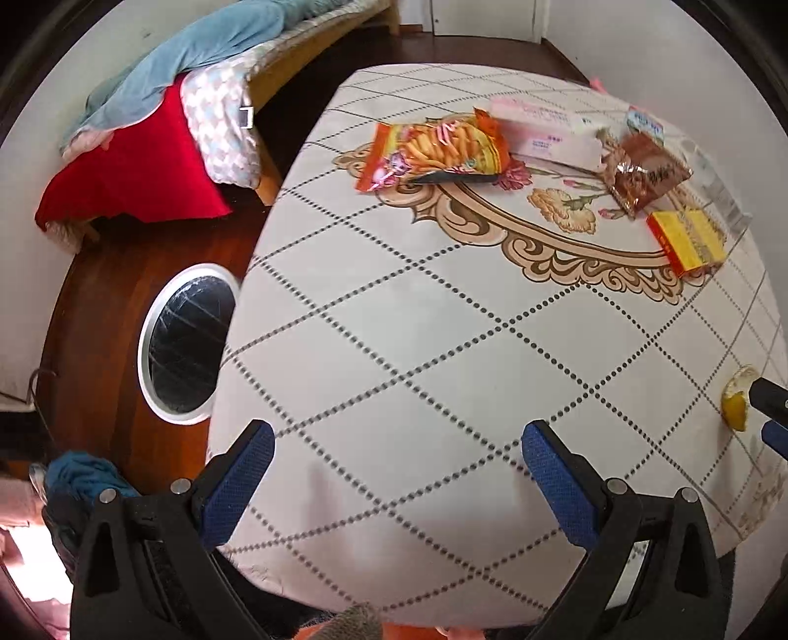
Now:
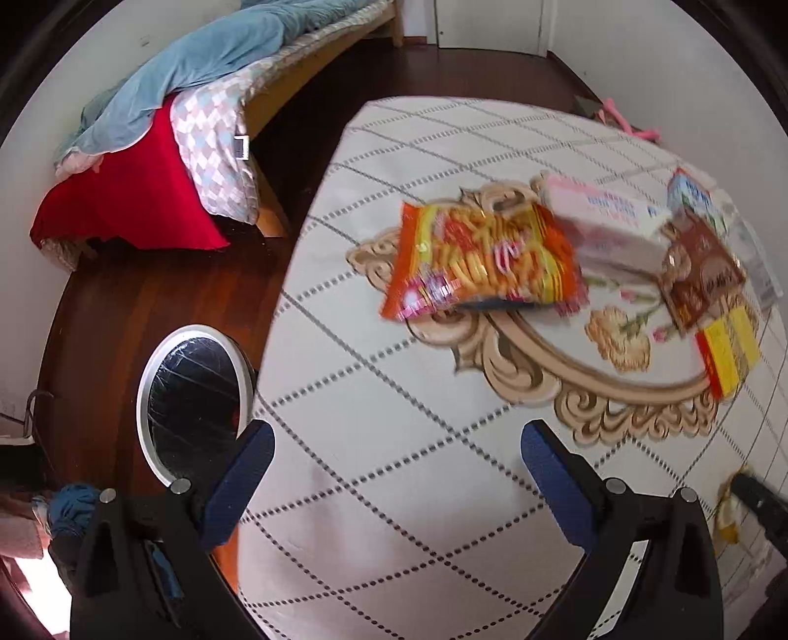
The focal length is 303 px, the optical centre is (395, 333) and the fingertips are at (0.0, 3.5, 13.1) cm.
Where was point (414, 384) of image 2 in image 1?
[380, 231]
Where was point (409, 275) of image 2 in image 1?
[378, 161]
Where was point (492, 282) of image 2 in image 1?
[439, 156]
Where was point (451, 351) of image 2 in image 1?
[411, 209]
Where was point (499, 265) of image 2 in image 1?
[441, 138]
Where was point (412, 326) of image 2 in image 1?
[380, 196]
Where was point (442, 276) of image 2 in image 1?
[400, 153]
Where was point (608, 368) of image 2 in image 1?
[553, 228]
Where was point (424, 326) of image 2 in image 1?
[390, 195]
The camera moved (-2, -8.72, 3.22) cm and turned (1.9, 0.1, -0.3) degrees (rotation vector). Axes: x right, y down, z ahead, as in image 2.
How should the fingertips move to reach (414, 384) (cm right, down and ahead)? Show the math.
Same point in image 1: (380, 231)
Lens distortion: small
Without the rotation = (380, 231) rotated by (-1.9, -0.1, 0.3) degrees = (380, 242)
Shift in y = 242 − 384 = -142 px
Pixels from centre = 242 − 333 = -91 px
Depth = (focal length × move down − pixels from centre × move ahead) ÷ shift = (303 × (-8.72) − (-91) × 3.22) ÷ (-142) = (-2642.16 − (-293.02)) ÷ (-142) = -2349.14 ÷ (-142) = 16.5 cm
Right of the camera = (x − centre x) × depth ÷ focal length = (414 − 395) × 16.5 ÷ 303 = 1.0 cm
Down from the camera = (y − centre y) × depth ÷ focal length = (384 − 333) × 16.5 ÷ 303 = 2.8 cm
From the fingertips = (right, down, depth) − fingertips = (1.0, 2.8, 16.5) − (0.0, 3.5, 13.1) = (1.0, -0.7, 3.4) cm
Between the fingers? no
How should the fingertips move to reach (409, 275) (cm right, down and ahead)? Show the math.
Same point in image 1: (378, 161)
Lens distortion: too large to triangulate
Depth by eye ≈ 17.0 cm
Right of the camera = (x − centre x) × depth ÷ focal length = (409 − 395) × 17.0 ÷ 303 = 0.8 cm
Down from the camera = (y − centre y) × depth ÷ focal length = (275 − 333) × 17.0 ÷ 303 = -3.3 cm
From the fingertips = (right, down, depth) − fingertips = (0.8, -3.3, 17.0) − (0.0, 3.5, 13.1) = (0.8, -6.8, 3.9) cm
Between the fingers? no
